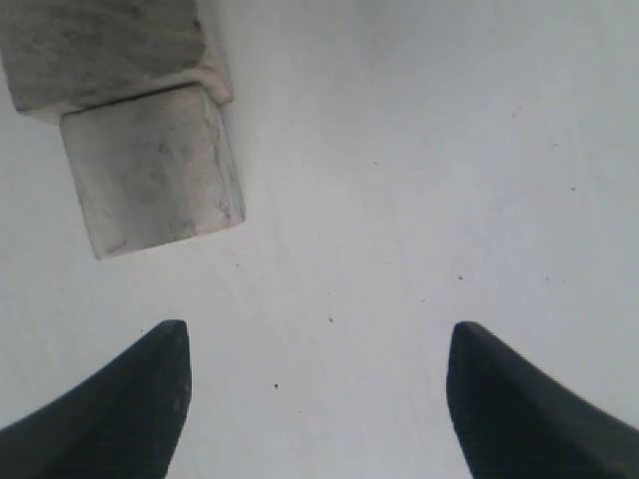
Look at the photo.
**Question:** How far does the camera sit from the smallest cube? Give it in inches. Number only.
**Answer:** 5

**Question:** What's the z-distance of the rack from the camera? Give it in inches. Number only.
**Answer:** not in view

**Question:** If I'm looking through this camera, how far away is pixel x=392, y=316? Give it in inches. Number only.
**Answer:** 7

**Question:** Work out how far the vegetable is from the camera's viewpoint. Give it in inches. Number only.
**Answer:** not in the image

